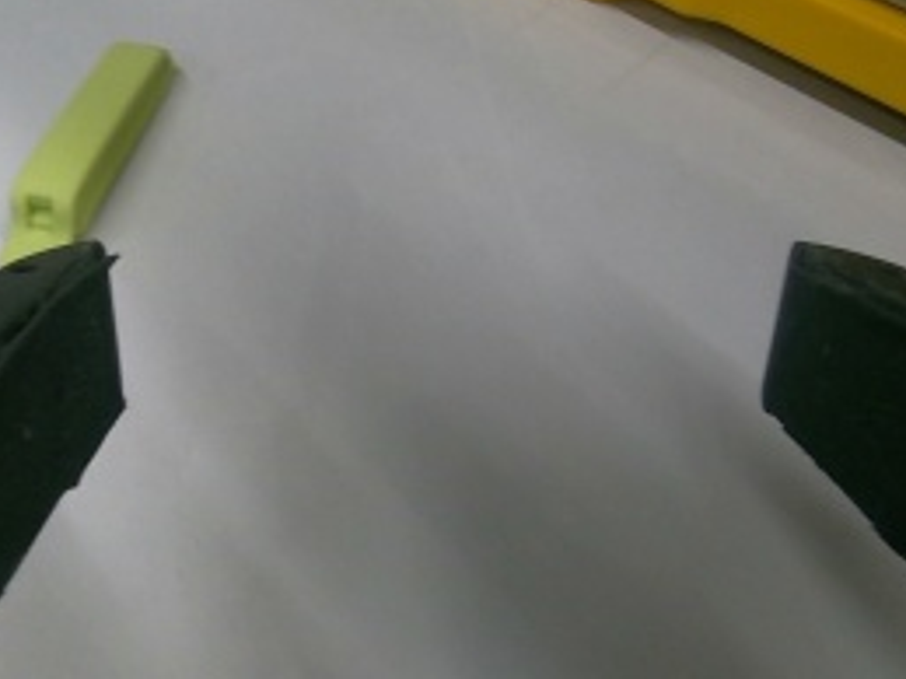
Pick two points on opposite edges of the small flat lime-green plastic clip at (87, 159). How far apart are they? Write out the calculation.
Real span ≈ 1.6 cm
Edge pixels: (47, 137), (117, 177)
Apparent span = √((117 - 47)² + (177 - 137)²) = 81 px
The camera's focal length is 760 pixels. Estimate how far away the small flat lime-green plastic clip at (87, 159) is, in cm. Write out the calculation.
Depth = focal length · real span / apparent span = 760 · 1.6 / 81 = 15.0 cm
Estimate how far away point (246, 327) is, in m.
0.142
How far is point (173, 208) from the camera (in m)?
0.159
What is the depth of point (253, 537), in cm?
11.8
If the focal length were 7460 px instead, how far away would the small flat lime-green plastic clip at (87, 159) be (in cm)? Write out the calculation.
Depth = focal length · real span / apparent span = 7460 · 1.6 / 81 = 147.4 cm
